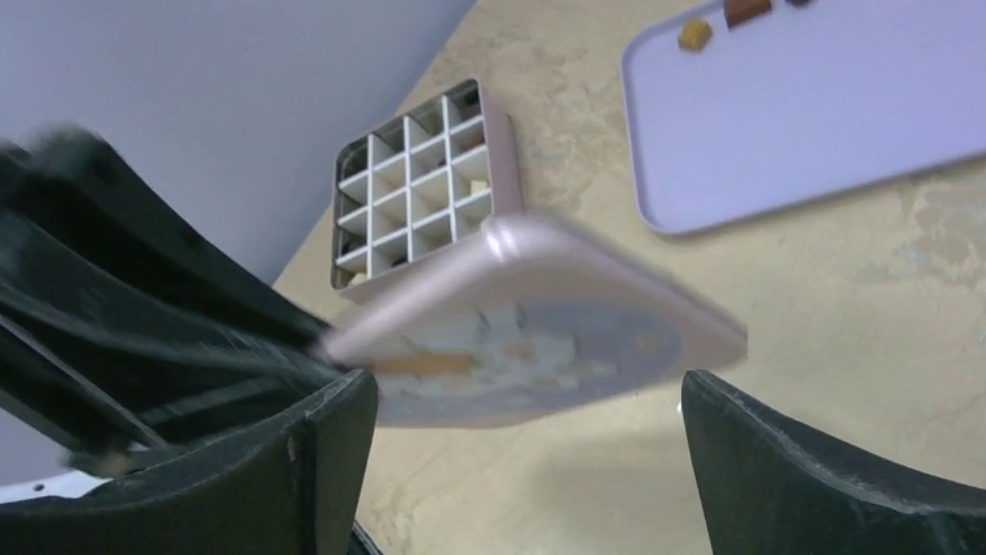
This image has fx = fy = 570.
- The white-divided box near <425, 176> closer than 90 centimeters to the fingertips?
(A) No (B) Yes
- B
- In order to align with the lilac tray near <853, 92>, should the arm translate left or right?
(A) left (B) right
- B
- How far is the lilac tray near <853, 92> in front of your fingers, counting only the gripper's forward direction?
(A) 45.1 centimeters (B) 30.3 centimeters
- B
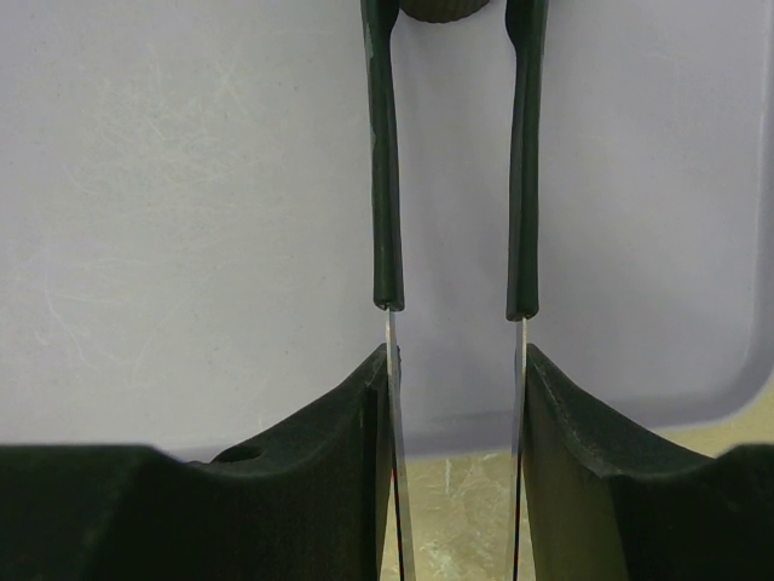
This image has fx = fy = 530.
- The tray near <160, 314> closer than 7 centimeters to the fingertips?
(A) Yes (B) No
- B
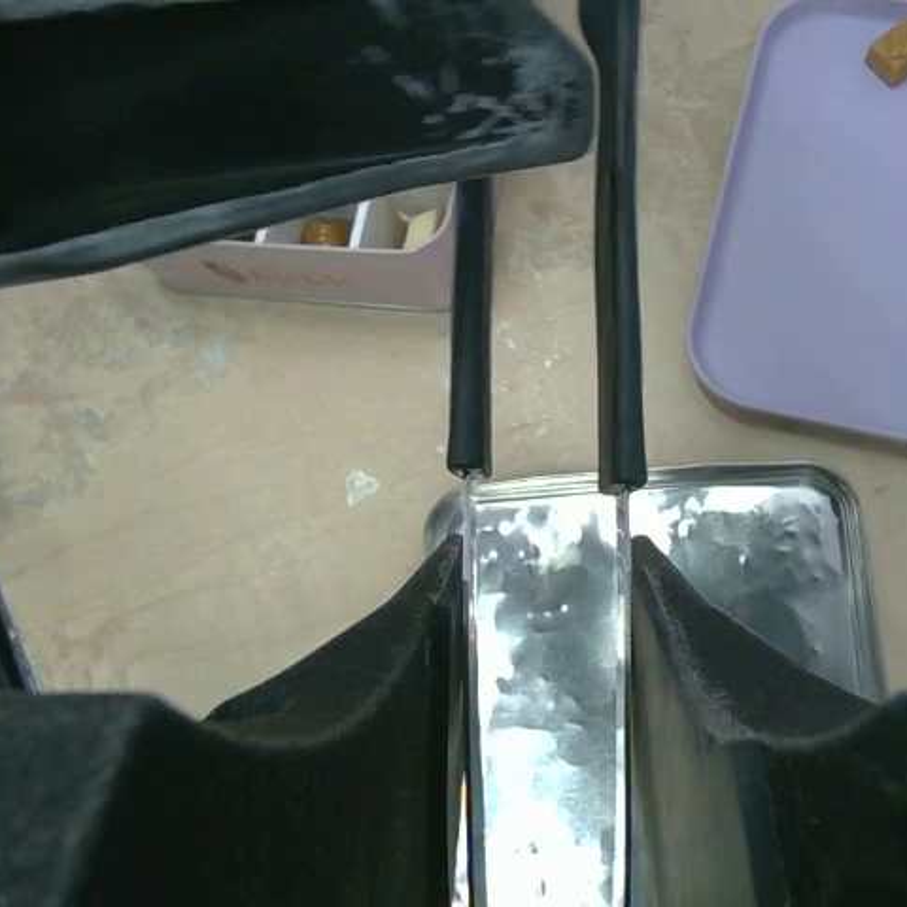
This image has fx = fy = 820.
- The white-divided box near <261, 265> closer than 20 centimeters to the fingertips?
(A) Yes (B) No
- B
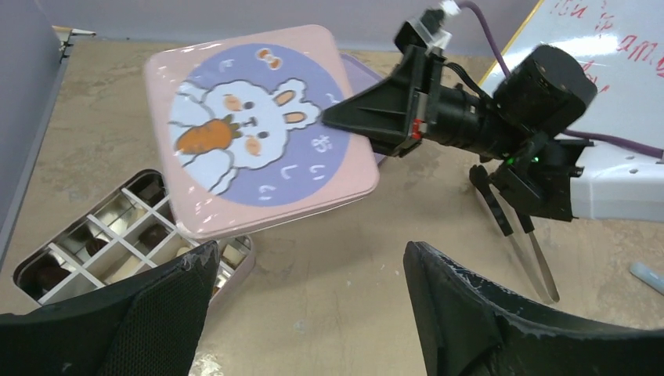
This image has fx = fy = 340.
- The white-divided box near <125, 238> closer than 10 centimeters to the fingertips?
(A) Yes (B) No
- B
